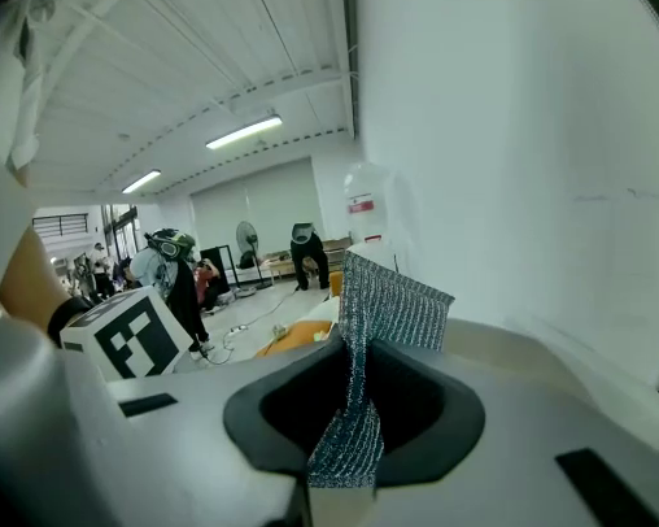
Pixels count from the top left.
(1) Could you estimate how far point 302,161 is from the camera?
Solution: 3.81 m.
(2) The scrubber near 379,306 and point 203,220: which of them is farther from the lens?
Solution: Point 203,220.
(3) please estimate depth for point 331,117
Solution: 2.87 m.
(4) Point 357,187 or point 286,286, farther from camera?
Solution: Point 286,286.
